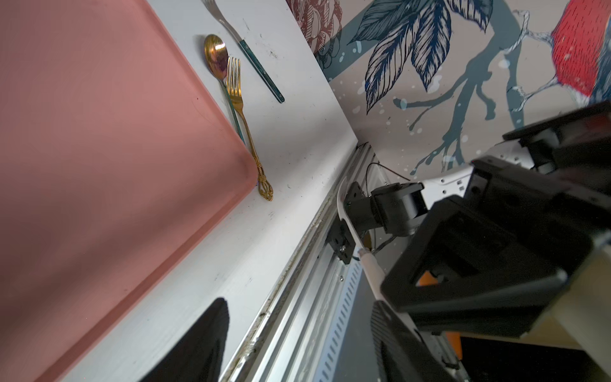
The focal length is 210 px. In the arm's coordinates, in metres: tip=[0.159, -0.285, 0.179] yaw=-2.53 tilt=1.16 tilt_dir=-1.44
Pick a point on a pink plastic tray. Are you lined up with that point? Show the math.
Pink plastic tray: at (128, 167)
Spot straight below the gripper: (170, 306)
Offset right in the picture ≈ -0.067 m
Offset up in the picture ≈ 0.110 m
Picture right, in the arm's axes = (cos(yaw), sin(yaw)) = (cos(-2.53), sin(-2.53)) = (-0.819, -0.574)
Picture up, in the arm's axes = (-sin(yaw), cos(yaw)) = (0.574, -0.819)
Move = offset right × picture right + offset up × picture up = -0.067 × (-0.819, -0.574) + 0.110 × (0.574, -0.819) = (0.118, -0.052) m
New position = tip + move = (0.159, -0.285) + (0.118, -0.052) = (0.277, -0.337) m
Length of the move = √(0.118² + (-0.052)²) = 0.129 m
Lined up (within 0.02 m)? 0.129 ≥ 0.02, so no
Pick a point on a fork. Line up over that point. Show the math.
Fork: at (234, 77)
Spot straight below the gripper: (170, 306)
Offset right in the picture ≈ 0.011 m
Offset up in the picture ≈ 0.295 m
Picture right, in the arm's axes = (cos(yaw), sin(yaw)) = (cos(-2.53), sin(-2.53)) = (-0.819, -0.574)
Picture up, in the arm's axes = (-sin(yaw), cos(yaw)) = (0.574, -0.819)
Move = offset right × picture right + offset up × picture up = 0.011 × (-0.819, -0.574) + 0.295 × (0.574, -0.819) = (0.160, -0.248) m
New position = tip + move = (0.159, -0.285) + (0.160, -0.248) = (0.319, -0.533) m
Length of the move = √(0.160² + (-0.248)²) = 0.295 m
Lined up before the move (within 0.02 m)? 0.295 ≥ 0.02, so no
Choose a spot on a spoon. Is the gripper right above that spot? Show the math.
Spoon: at (215, 49)
Spot straight below the gripper: (170, 306)
Offset right in the picture ≈ -0.027 m, ignoring height (the point only appears right of the landing spot because of the viewpoint)
Offset up in the picture ≈ 0.302 m
Picture right, in the arm's axes = (cos(yaw), sin(yaw)) = (cos(-2.53), sin(-2.53)) = (-0.819, -0.574)
Picture up, in the arm's axes = (-sin(yaw), cos(yaw)) = (0.574, -0.819)
Move = offset right × picture right + offset up × picture up = -0.027 × (-0.819, -0.574) + 0.302 × (0.574, -0.819) = (0.195, -0.232) m
New position = tip + move = (0.159, -0.285) + (0.195, -0.232) = (0.354, -0.517) m
Length of the move = √(0.195² + (-0.232)²) = 0.303 m
Lined up (within 0.02 m)? 0.303 ≥ 0.02, so no
